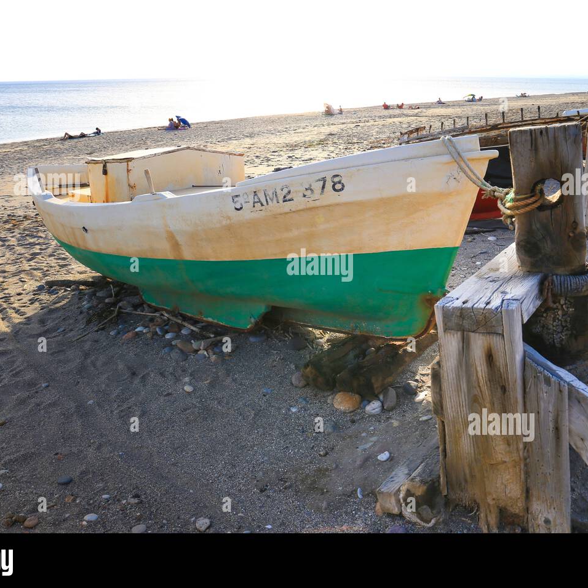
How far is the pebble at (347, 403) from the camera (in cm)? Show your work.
Edge pixels: (332, 402), (361, 402)
True size ≈ 20.7 cm
Apparent size = 361 - 332 = 29 px
Focal length ≈ 570 px
Distance = focal length × true size / apparent size = 570 × 20.7 / 29 = 406.9 cm
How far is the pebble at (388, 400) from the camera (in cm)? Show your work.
Edge pixels: (389, 386), (389, 411)
True size ≈ 16.9 cm
Apparent size = 411 - 386 = 25 px
Distance = focal length × true size / apparent size = 570 × 16.9 / 25 = 385.3 cm
